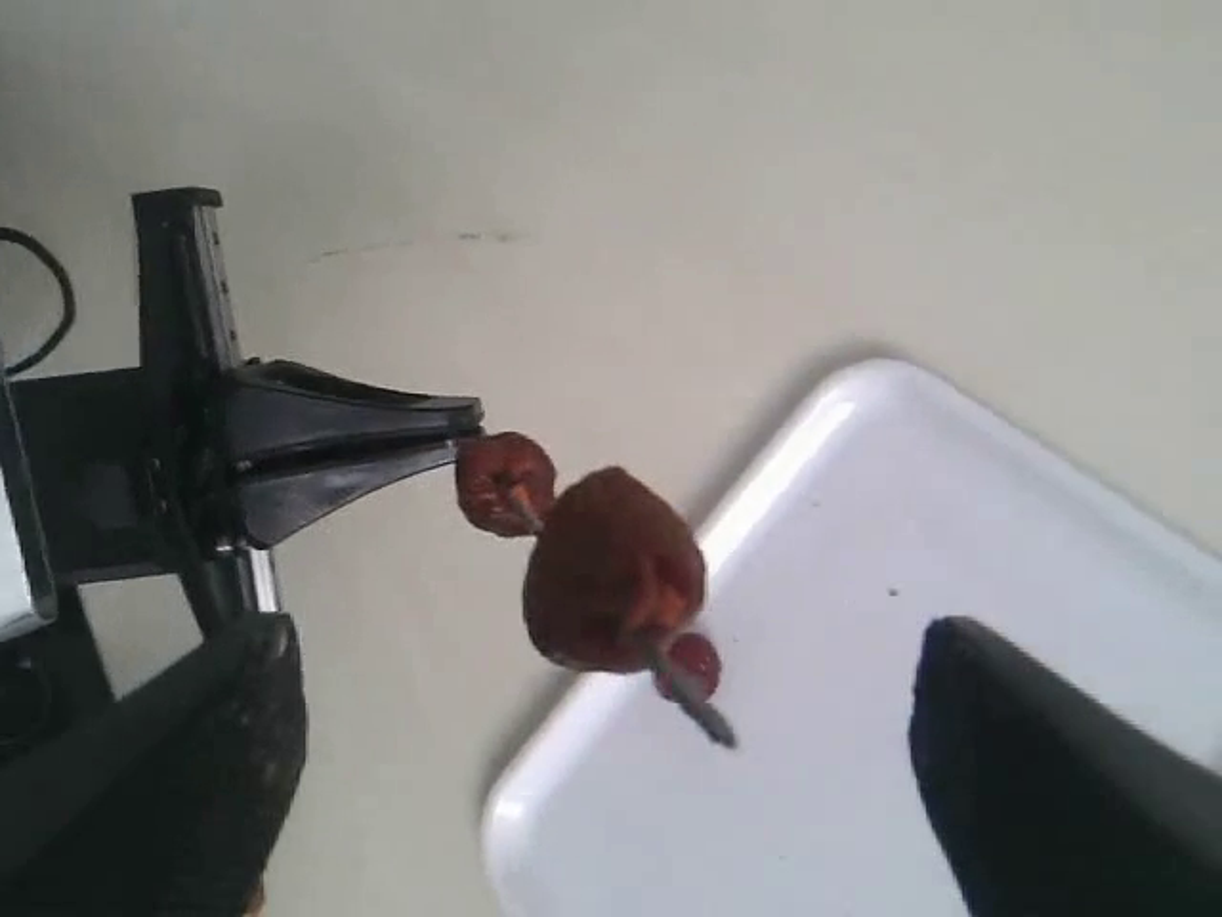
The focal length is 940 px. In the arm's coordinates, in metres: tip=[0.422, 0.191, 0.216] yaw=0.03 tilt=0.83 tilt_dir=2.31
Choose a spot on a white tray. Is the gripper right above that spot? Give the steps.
White tray: at (898, 511)
Where the gripper would land: (1012, 670)
Error right in the image ~ -0.035 m
Error up in the image ~ 0.055 m
Image right, in the arm's axes = (cos(yaw), sin(yaw)) = (cos(0.03), sin(0.03)) = (1.000, 0.030)
Image up, in the arm's axes = (-sin(yaw), cos(yaw)) = (-0.030, 1.000)
Move = error right * image right + error up * image up = -0.035 * (1.000, 0.030) + 0.055 * (-0.030, 1.000) = (-0.037, 0.054) m
New position = tip + move = (0.422, 0.191) + (-0.037, 0.054) = (0.385, 0.245) m
Distance to move = sqrt((-0.037)**2 + 0.054**2) = 0.065 m
Lined up (within 0.02 m)? 0.065 >= 0.02, so no
